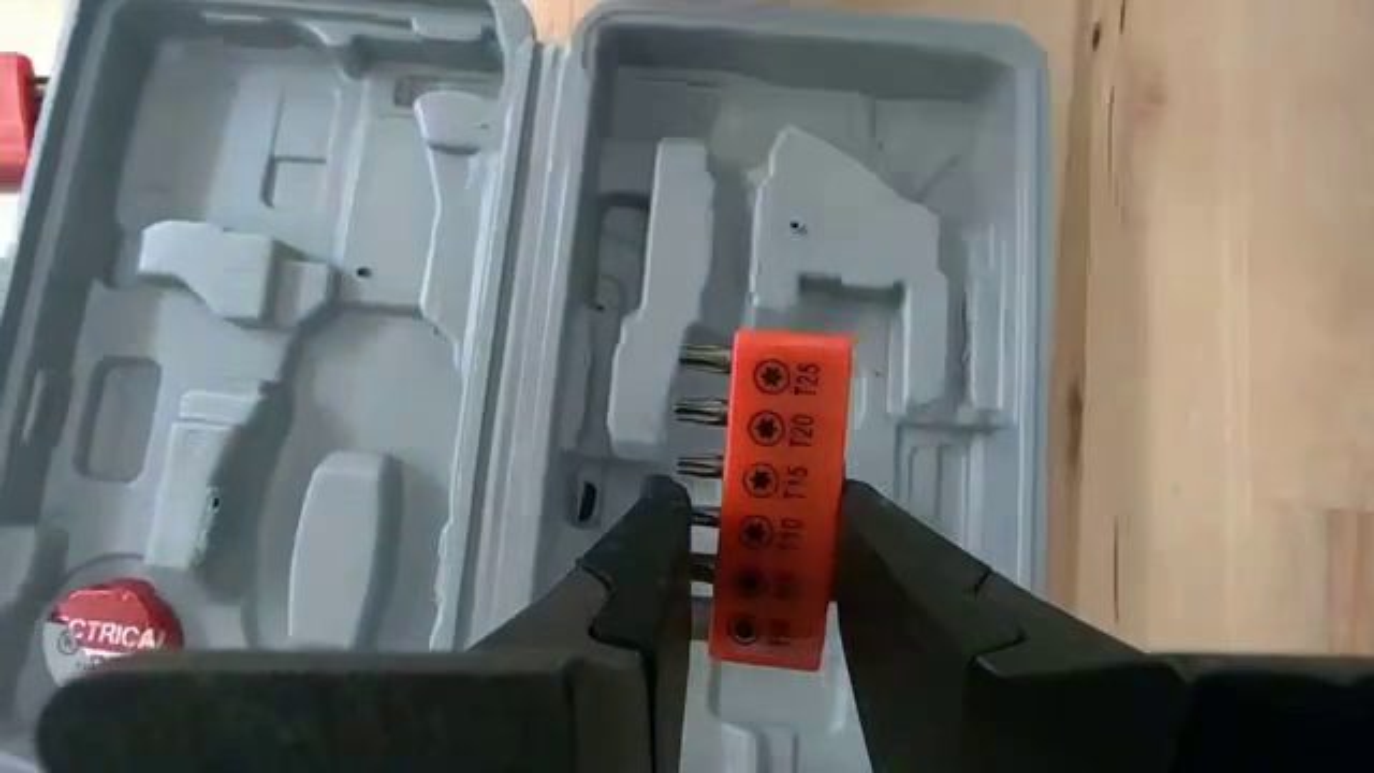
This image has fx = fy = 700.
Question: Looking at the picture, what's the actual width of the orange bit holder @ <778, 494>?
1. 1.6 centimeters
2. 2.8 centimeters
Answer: 1

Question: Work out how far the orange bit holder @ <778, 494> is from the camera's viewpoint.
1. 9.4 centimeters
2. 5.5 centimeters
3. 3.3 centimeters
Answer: 1

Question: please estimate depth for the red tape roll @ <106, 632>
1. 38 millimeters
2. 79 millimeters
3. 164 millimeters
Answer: 3

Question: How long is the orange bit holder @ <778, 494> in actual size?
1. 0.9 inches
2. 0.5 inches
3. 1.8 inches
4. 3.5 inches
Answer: 3

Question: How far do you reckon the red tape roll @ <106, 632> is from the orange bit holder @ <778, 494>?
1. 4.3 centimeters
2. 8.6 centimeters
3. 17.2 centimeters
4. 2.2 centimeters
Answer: 3

